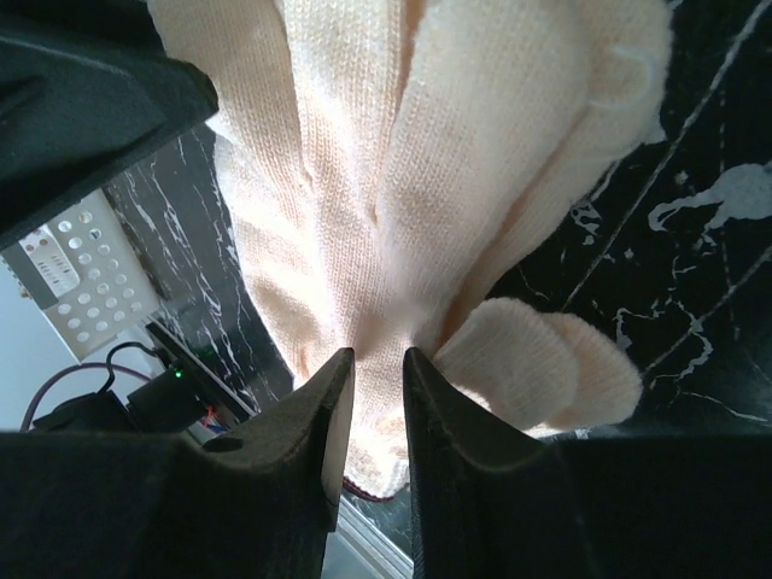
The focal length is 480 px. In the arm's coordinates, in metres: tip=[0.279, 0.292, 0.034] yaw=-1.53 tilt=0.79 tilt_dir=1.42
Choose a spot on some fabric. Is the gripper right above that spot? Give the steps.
Fabric: pixel (408, 144)
Where the gripper would land: (379, 356)
Error right in the picture ≈ 0.007 m
Error up in the picture ≈ 0.071 m
Picture right, in the arm's axes = (cos(yaw), sin(yaw)) = (cos(-1.53), sin(-1.53)) = (0.041, -0.999)
Picture up, in the arm's axes = (-sin(yaw), cos(yaw)) = (0.999, 0.041)
Move = error right * picture right + error up * picture up = 0.007 * (0.041, -0.999) + 0.071 * (0.999, 0.041) = (0.071, -0.004) m
Goal = tip + move = (0.279, 0.292) + (0.071, -0.004) = (0.350, 0.288) m
Length of the move = sqrt(0.071^2 + (-0.004)^2) = 0.071 m
Lined up (within 0.02 m)? 0.071 >= 0.02, so no
